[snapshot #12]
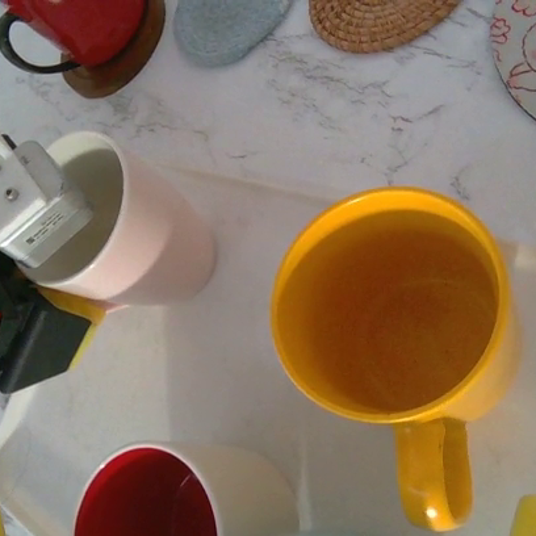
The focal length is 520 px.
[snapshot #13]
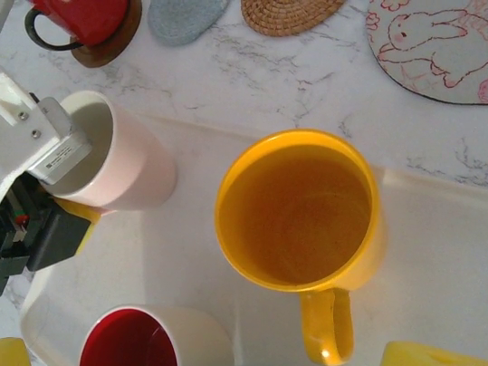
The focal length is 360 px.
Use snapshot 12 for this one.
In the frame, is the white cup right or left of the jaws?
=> left
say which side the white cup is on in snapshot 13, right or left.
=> left
